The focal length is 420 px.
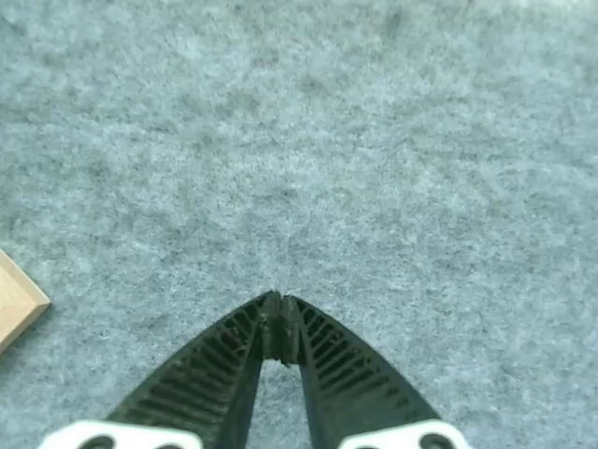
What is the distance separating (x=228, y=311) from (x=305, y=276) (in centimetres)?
3.1

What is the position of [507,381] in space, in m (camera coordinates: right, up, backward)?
(0.071, -0.056, -0.153)

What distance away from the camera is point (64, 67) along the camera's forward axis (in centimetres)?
15.9

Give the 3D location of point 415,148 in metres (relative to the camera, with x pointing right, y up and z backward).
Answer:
(0.039, 0.029, -0.158)

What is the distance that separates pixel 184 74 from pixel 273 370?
11.5cm

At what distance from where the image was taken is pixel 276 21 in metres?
0.16

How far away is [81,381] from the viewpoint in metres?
0.15

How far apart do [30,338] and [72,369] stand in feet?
0.06

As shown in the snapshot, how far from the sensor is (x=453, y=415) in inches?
5.98

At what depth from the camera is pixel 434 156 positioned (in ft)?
0.52

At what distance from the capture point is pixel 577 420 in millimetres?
152

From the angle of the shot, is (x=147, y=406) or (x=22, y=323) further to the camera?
(x=22, y=323)

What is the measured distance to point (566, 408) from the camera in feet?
0.50

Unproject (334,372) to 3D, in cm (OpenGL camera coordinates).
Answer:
(0.5, -3.2, -9.1)

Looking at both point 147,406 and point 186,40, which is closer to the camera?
point 147,406

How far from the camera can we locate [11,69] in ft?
0.52

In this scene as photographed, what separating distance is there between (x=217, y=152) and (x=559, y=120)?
129 mm

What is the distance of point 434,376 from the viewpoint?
15.3 centimetres

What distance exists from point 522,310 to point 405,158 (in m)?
0.07
